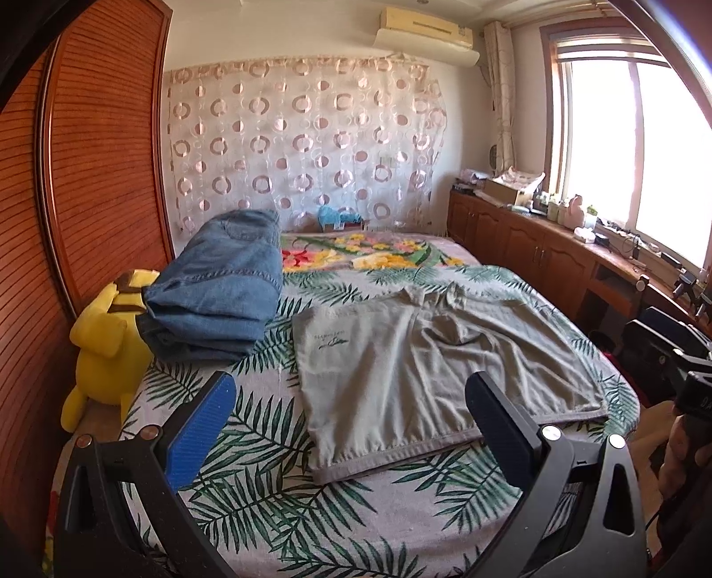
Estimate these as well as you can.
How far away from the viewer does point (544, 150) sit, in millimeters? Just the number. 1447
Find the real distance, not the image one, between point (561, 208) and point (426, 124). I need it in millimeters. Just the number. 1221
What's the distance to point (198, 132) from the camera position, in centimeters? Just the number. 155.2
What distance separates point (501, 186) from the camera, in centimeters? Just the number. 165.5
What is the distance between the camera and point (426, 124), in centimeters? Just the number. 183.5
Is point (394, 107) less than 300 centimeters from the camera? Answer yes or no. yes
